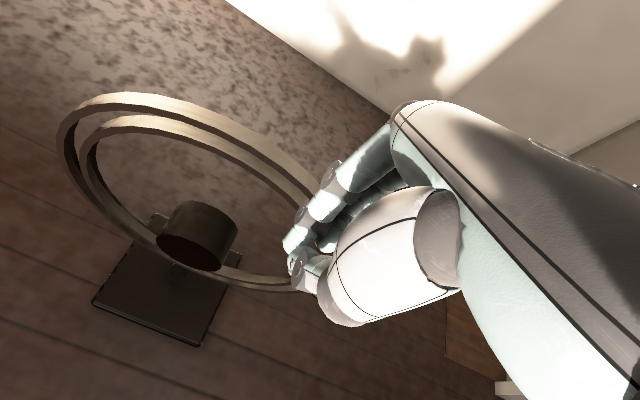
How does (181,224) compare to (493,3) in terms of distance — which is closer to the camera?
(181,224)

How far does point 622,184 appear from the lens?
7.1cm

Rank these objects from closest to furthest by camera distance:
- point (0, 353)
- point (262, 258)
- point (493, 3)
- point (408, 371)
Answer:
point (0, 353)
point (262, 258)
point (408, 371)
point (493, 3)

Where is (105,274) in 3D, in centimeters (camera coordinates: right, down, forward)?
(-57.4, 20.0, 89.1)

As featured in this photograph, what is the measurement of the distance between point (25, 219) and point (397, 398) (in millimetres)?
1240

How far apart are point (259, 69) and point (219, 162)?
22.53 inches

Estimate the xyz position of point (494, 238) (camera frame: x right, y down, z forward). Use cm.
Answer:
(3.6, 0.8, 6.9)

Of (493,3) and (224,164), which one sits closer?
(224,164)

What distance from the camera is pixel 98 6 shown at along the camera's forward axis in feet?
4.124

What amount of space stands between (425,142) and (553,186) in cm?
4.3

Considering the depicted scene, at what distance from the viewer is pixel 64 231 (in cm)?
88.8

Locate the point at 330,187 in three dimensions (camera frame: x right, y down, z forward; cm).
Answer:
(0.6, -0.7, 17.7)

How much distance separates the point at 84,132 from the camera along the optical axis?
1027 mm

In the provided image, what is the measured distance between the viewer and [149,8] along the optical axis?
4.511 feet

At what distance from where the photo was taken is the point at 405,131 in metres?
0.120

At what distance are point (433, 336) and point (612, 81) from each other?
1354mm

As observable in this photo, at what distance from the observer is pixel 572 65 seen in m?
1.449

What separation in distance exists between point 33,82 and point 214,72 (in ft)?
1.970

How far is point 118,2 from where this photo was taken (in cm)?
131.1

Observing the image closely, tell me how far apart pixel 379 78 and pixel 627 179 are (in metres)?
1.204

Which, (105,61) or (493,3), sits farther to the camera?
(493,3)

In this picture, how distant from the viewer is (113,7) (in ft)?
4.228

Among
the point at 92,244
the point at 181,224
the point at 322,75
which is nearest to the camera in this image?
the point at 181,224
